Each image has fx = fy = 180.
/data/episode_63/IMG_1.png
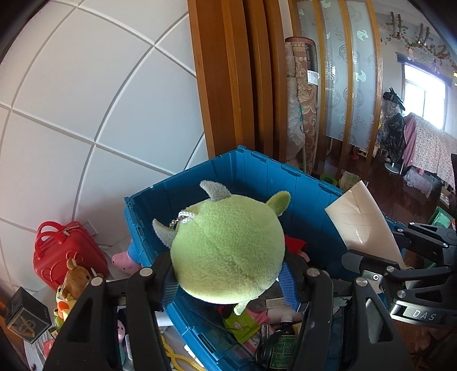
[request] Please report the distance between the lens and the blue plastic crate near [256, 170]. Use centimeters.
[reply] 55.2
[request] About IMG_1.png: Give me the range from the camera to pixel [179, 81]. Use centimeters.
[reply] 58.7
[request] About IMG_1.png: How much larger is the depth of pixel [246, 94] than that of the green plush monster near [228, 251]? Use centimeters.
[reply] 56.8
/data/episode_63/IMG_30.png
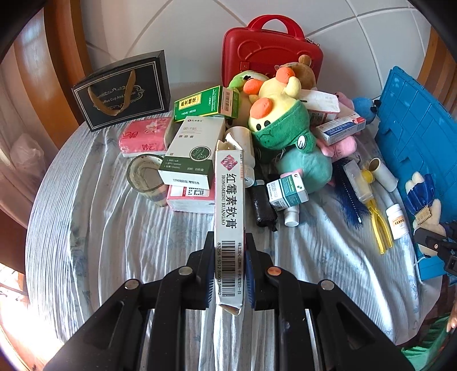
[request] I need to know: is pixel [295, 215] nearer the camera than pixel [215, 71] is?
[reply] yes
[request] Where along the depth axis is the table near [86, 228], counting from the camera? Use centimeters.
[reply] 25.8
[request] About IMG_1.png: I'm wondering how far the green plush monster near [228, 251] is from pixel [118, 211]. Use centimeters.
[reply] 73.6
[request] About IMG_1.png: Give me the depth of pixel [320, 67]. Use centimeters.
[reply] 86.2
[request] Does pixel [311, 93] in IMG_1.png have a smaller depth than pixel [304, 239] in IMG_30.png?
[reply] no
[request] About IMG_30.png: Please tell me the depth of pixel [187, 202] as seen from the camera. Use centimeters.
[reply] 26.8
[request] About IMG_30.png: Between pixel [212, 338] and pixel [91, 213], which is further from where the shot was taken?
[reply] pixel [91, 213]
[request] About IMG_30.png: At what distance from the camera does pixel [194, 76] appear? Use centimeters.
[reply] 57.5
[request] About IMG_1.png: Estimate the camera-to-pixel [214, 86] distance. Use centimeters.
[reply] 58.1
